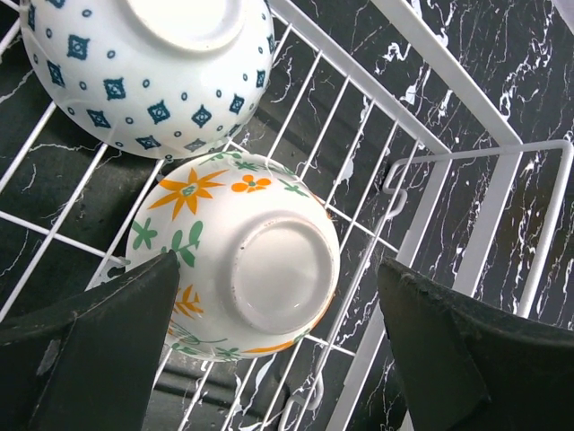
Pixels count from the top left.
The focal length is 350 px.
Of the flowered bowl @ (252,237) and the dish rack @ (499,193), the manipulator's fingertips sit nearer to the flowered bowl.
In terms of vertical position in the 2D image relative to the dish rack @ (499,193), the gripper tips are further down.
